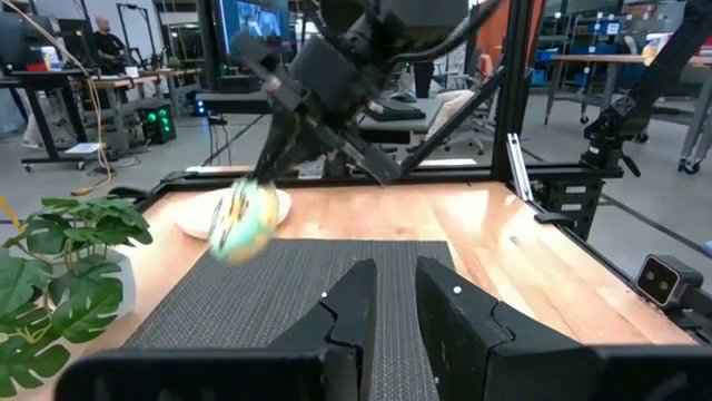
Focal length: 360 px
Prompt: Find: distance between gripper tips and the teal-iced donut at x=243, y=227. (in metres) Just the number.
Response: 0.222

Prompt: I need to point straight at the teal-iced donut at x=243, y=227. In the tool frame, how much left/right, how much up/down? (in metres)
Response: 0.109 to the left, 0.067 down

